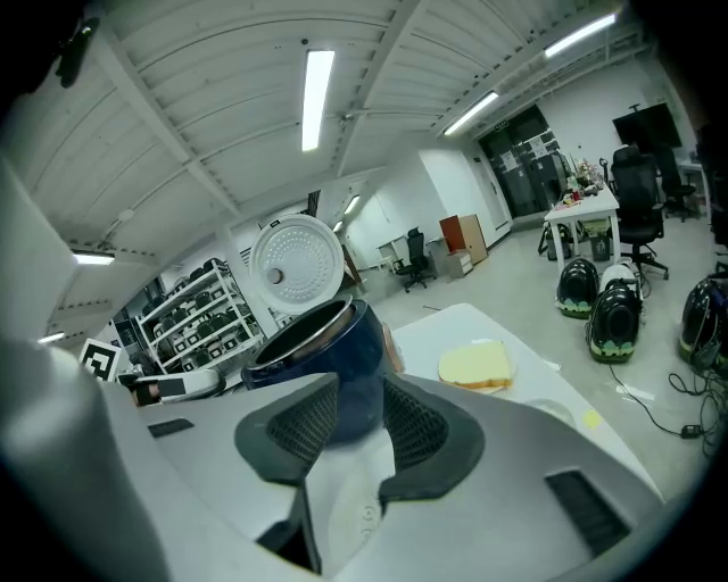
Compute the norm of the vector from the spot at (x=395, y=172) to the spot at (x=469, y=274). (in centimetres)

261 centimeters or so.

Which is nearer to us in this shot, the spot at (x=349, y=189) or the spot at (x=212, y=347)?

Going with the spot at (x=212, y=347).

Please tell me the depth of the spot at (x=258, y=151) as seen from the camera. (in centimetres)

Roughly 169 centimeters from the viewpoint.

What's the length of the vector from the spot at (x=353, y=390) to the spot at (x=212, y=347)? (in centimetres)

Close to 330 centimeters.

In this image, is the spot at (x=395, y=172) over 600 centimeters away from the camera? Yes or no?

No

